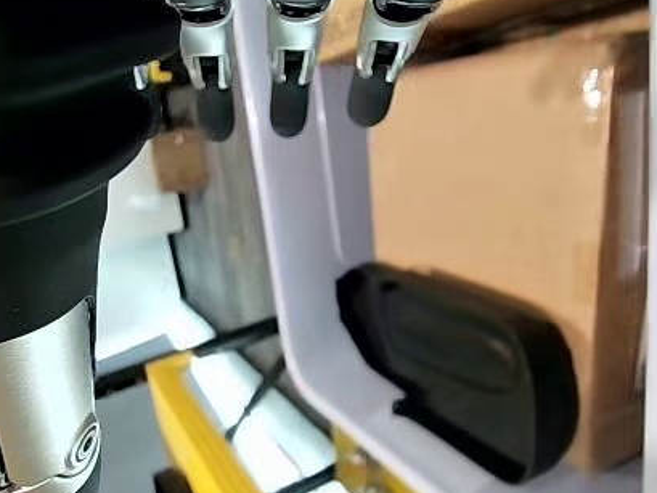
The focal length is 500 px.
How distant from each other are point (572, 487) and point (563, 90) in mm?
285

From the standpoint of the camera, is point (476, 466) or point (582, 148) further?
point (476, 466)

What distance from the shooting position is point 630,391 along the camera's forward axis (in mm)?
406

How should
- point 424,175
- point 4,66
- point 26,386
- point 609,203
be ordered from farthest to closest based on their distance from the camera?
1. point 424,175
2. point 609,203
3. point 26,386
4. point 4,66

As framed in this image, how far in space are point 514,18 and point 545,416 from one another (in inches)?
11.43

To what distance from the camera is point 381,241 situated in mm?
553

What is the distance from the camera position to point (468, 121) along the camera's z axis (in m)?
0.426

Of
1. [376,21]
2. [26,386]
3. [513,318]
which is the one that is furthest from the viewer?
[513,318]

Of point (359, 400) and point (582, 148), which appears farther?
point (359, 400)

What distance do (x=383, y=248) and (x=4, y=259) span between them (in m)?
0.502

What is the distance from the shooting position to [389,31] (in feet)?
0.450

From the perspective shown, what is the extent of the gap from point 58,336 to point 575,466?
435 mm

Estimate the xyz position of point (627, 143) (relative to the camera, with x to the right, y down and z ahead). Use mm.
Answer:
(188, -66, 347)

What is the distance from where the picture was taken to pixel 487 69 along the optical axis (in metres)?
0.398

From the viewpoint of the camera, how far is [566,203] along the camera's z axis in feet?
1.235

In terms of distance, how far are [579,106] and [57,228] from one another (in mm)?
358

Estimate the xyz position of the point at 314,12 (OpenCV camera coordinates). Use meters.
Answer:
(-0.004, -0.067, 0.141)

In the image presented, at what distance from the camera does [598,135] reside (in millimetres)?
346

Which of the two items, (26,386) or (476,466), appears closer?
(26,386)

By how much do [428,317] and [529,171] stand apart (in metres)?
0.158

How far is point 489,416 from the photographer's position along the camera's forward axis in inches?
17.06

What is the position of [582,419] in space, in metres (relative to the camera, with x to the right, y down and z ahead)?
(0.182, 0.126, 0.404)

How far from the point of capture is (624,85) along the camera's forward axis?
0.334m
